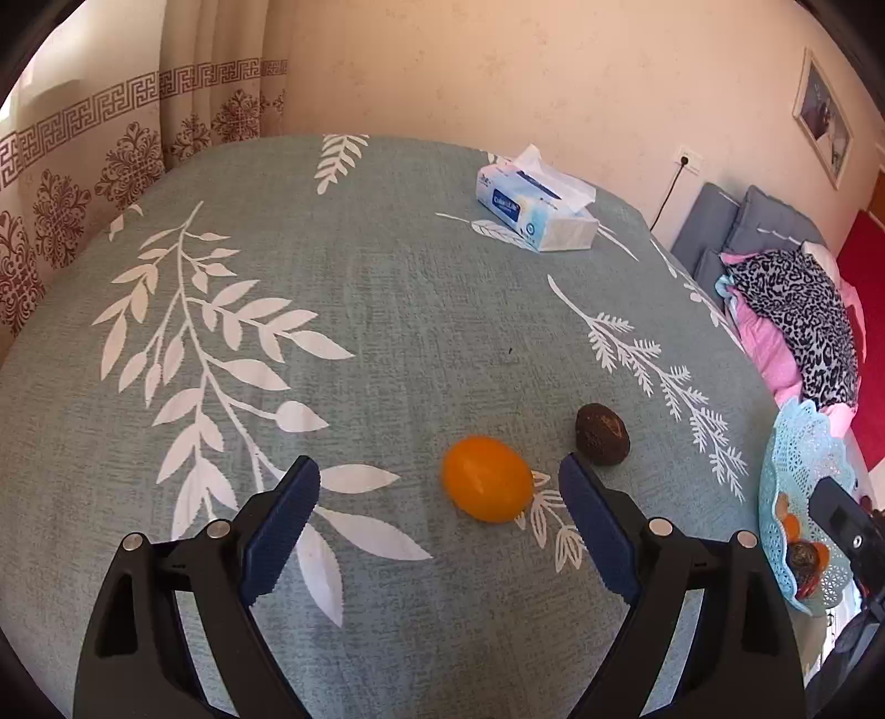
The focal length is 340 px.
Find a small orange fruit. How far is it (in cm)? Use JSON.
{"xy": [487, 479], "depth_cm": 14.2}
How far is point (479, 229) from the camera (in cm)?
32.8
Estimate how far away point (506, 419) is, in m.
0.20
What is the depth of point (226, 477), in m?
0.14
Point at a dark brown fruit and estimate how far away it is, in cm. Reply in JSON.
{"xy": [602, 441], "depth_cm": 17.5}
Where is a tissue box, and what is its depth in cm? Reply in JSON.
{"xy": [534, 206], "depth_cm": 30.7}
